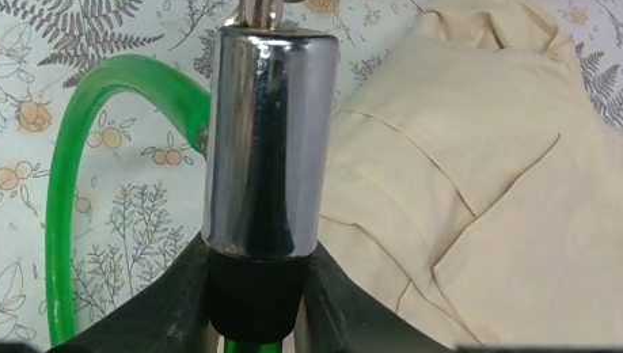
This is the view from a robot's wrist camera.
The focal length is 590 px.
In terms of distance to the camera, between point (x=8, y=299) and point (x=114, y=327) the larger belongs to point (x=8, y=299).
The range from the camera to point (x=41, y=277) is 290 mm.
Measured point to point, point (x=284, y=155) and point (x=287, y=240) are 16 mm apart.
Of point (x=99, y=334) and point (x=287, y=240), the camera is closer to point (x=99, y=334).
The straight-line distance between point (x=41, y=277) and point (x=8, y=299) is 18 mm.
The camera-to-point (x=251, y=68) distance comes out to 94 mm.
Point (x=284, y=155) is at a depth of 99 mm.
